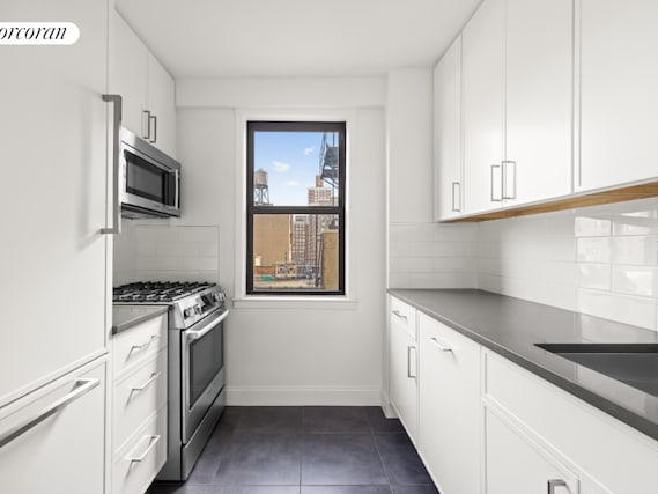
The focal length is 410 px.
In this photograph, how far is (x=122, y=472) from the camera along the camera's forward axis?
5.23 ft

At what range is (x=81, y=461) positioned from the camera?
1282 millimetres

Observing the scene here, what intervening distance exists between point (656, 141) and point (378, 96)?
87.1 inches

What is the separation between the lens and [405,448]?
244 cm

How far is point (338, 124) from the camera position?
3.22 meters

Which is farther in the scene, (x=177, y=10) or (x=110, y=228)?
(x=177, y=10)

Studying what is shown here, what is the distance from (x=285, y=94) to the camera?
9.87 feet

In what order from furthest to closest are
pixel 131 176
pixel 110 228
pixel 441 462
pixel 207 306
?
pixel 207 306
pixel 131 176
pixel 441 462
pixel 110 228

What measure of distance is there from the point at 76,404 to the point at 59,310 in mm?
327

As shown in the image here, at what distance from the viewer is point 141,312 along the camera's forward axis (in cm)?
186

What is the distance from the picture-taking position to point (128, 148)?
2.03 meters

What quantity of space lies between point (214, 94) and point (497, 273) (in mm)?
2323

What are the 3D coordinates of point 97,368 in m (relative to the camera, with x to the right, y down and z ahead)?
(-0.79, 0.41, 1.38)

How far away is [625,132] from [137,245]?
9.58 feet

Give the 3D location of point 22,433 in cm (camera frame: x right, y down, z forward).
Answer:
(-73, 44, 96)

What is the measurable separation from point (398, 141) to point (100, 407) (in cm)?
234

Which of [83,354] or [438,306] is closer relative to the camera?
[83,354]

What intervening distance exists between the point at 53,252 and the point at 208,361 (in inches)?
63.5

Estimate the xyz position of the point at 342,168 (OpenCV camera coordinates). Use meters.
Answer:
(0.11, -0.62, 3.21)

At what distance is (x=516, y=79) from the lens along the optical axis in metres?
1.71

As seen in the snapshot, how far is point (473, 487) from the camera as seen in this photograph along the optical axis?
1.40 meters

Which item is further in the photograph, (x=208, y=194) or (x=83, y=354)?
(x=208, y=194)

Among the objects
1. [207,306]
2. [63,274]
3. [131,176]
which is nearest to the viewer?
[63,274]
